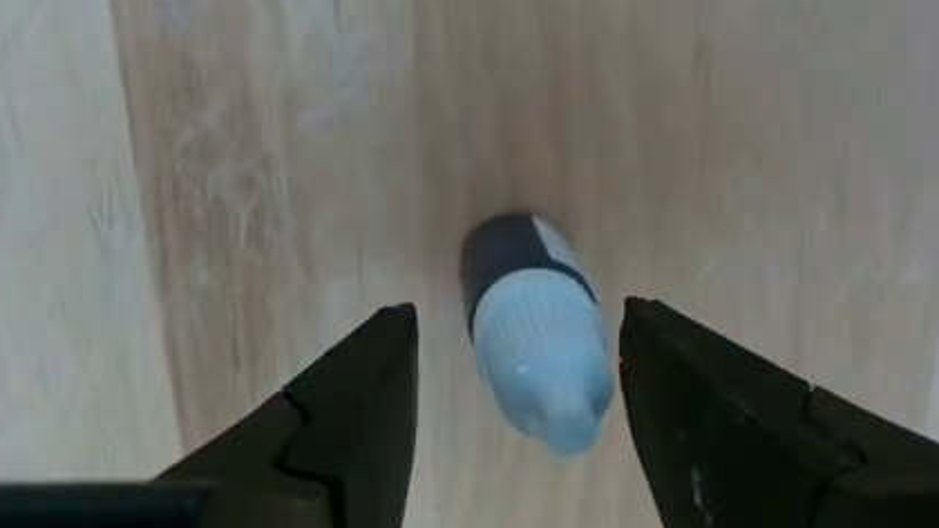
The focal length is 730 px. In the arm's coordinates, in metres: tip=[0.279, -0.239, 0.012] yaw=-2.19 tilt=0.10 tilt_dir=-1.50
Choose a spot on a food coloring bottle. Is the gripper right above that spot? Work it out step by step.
Food coloring bottle: at (535, 341)
Spot straight below the gripper: (512, 320)
Error right in the picture ≈ 0.000 m
Error up in the picture ≈ 0.006 m (measured parallel to the ground, though from here the point appears below the landing spot)
Picture right, in the arm's axes = (cos(yaw), sin(yaw)) = (cos(-2.19), sin(-2.19)) = (-0.580, -0.814)
Picture up, in the arm's axes = (-sin(yaw), cos(yaw)) = (0.814, -0.580)
Move = error right × picture right + error up × picture up = 0.000 × (-0.580, -0.814) + 0.006 × (0.814, -0.580) = (0.005, -0.003) m
Target = tip + move = (0.279, -0.239) + (0.005, -0.003) = (0.284, -0.242) m
Distance to move = √(0.005² + (-0.003)²) = 0.006 m
Lined up (within 0.02 m)? 0.006 < 0.02, so yes
